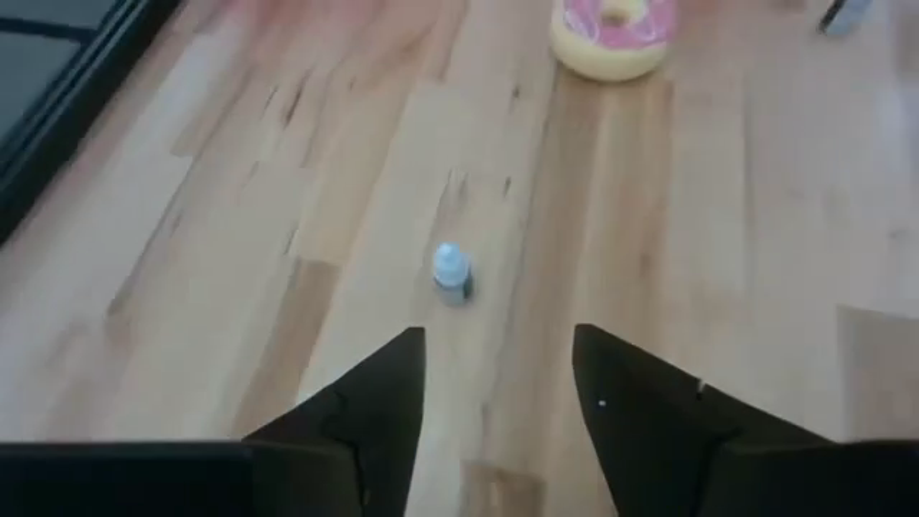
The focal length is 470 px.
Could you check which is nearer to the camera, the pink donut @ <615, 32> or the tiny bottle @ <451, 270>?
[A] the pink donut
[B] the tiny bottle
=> [B] the tiny bottle
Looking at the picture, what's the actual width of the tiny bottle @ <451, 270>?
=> 1.9cm
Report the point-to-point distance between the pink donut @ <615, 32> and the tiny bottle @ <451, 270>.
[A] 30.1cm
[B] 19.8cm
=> [B] 19.8cm
